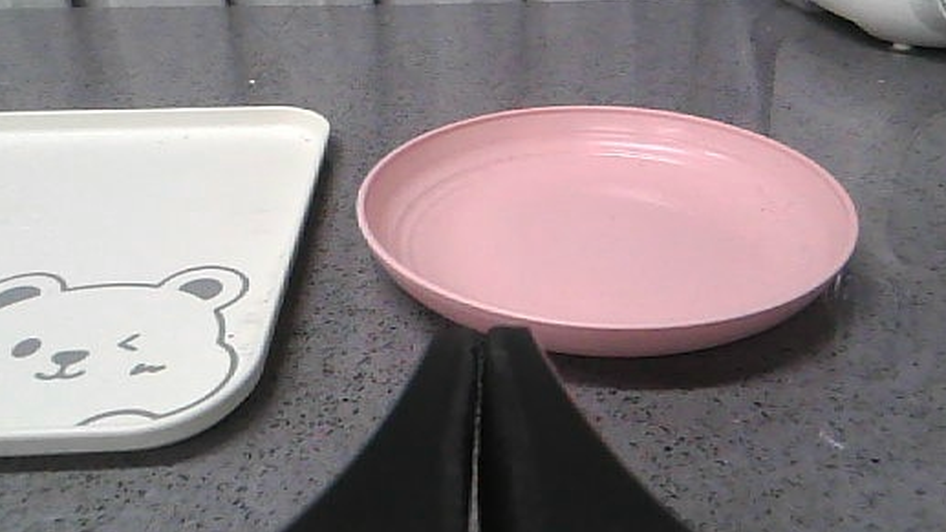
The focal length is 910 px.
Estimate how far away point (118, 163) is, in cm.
46.3
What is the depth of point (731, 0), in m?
0.774
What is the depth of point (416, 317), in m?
0.340
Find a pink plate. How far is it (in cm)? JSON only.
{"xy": [612, 229], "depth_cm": 38.9}
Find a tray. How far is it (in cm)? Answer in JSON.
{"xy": [94, 260], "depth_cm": 37.5}
